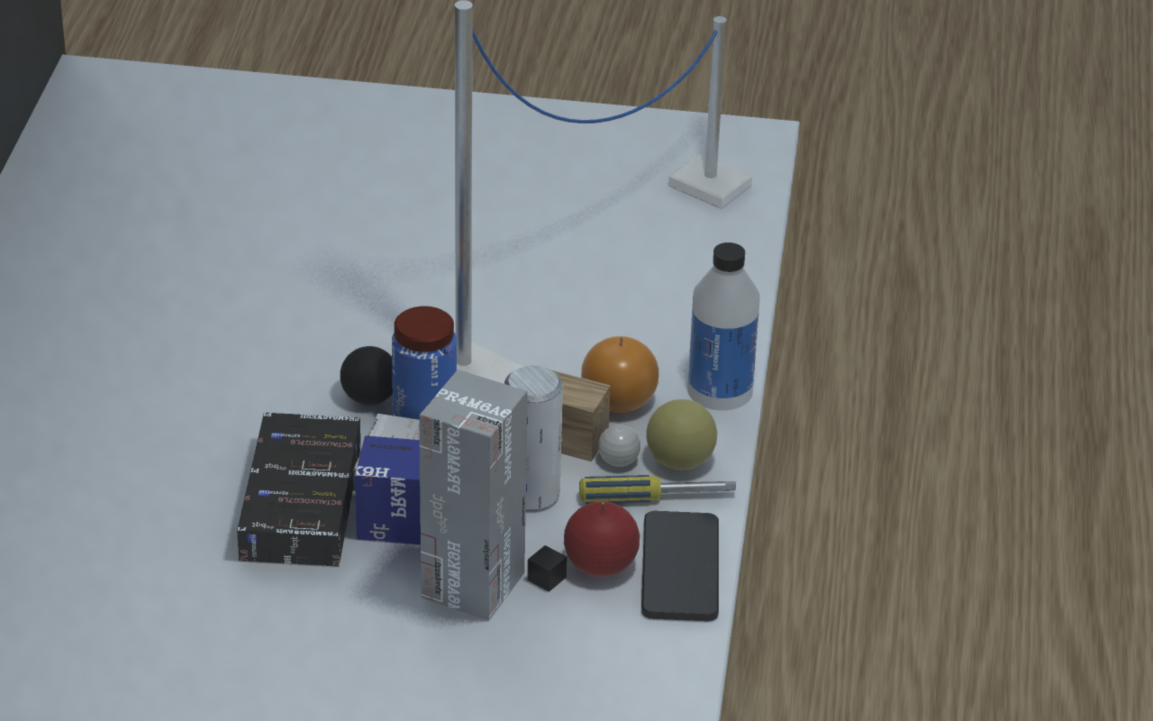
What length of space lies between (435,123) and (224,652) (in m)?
0.86

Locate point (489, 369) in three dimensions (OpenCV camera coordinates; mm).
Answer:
(-85, 9, 2902)

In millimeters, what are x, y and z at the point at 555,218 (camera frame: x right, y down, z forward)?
(-22, -149, 3137)

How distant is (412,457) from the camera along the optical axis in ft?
8.84

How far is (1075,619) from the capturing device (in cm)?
395.5

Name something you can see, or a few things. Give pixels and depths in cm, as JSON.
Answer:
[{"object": "bottle", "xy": [723, 333], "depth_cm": 282.7}, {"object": "phone", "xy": [680, 566], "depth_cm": 268.9}]

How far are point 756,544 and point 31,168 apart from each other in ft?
4.21

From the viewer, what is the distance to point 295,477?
273.0 centimetres

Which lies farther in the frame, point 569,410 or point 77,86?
point 77,86

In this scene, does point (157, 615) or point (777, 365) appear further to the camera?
point (777, 365)

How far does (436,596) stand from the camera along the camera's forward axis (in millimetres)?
2648

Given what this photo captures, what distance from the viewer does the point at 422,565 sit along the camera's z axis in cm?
263.4

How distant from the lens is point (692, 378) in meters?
2.88

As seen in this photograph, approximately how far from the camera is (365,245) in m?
3.09

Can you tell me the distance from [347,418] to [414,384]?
0.07m

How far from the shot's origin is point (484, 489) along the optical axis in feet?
8.36

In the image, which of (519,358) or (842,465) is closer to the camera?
(519,358)

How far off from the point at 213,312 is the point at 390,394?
0.24 metres
